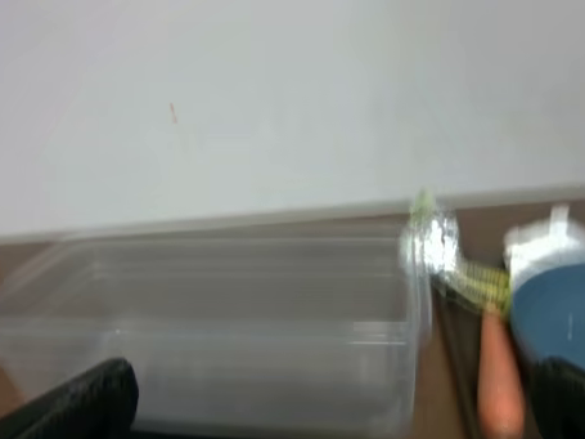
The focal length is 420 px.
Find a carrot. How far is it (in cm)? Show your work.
Pixel: (500, 404)
Opposite edges: (480, 379), (518, 379)
Size in the image = 518 − 480 = 38 px
True size ≈ 2.6 cm
Depth = focal length × true size ÷ size in the image = 420 × 2.6 ÷ 38 = 28.7 cm
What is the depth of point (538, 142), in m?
0.59
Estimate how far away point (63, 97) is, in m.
0.55
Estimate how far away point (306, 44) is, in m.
0.53
